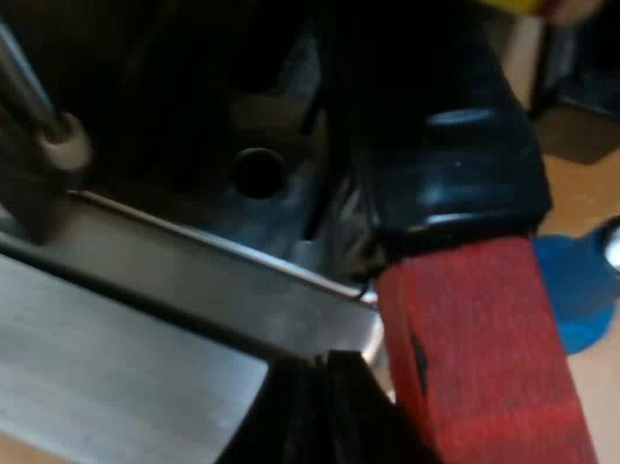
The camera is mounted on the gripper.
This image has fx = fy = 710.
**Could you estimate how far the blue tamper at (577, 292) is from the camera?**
Approx. 25.4 cm.

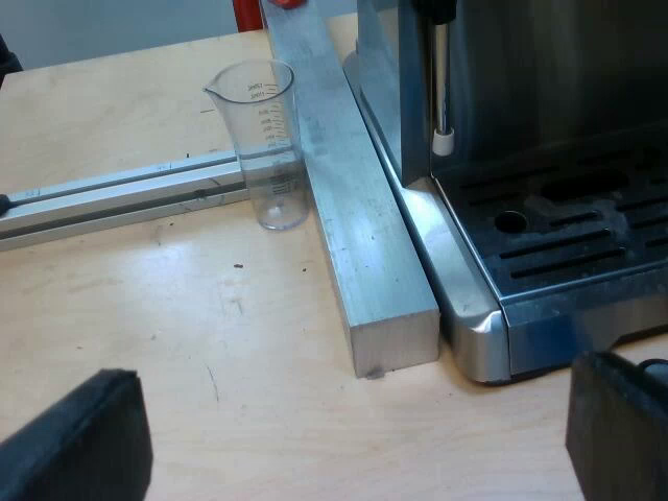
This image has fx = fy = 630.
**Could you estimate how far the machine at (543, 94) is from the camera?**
Approx. 38.8 cm.

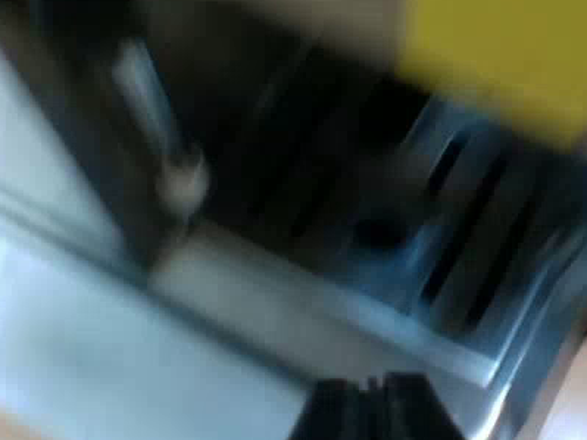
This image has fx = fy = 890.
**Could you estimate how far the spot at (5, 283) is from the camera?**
Approx. 28.0 cm.

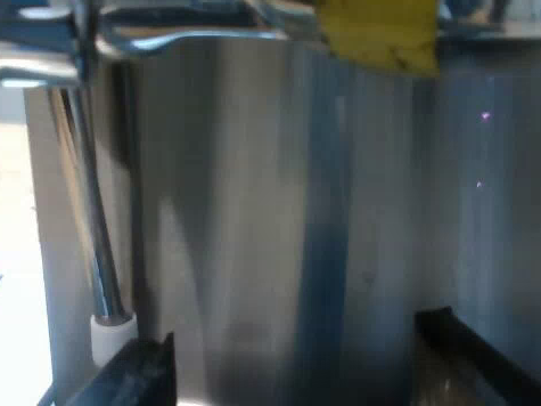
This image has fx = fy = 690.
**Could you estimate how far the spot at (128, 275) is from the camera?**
Approx. 19.5 cm.

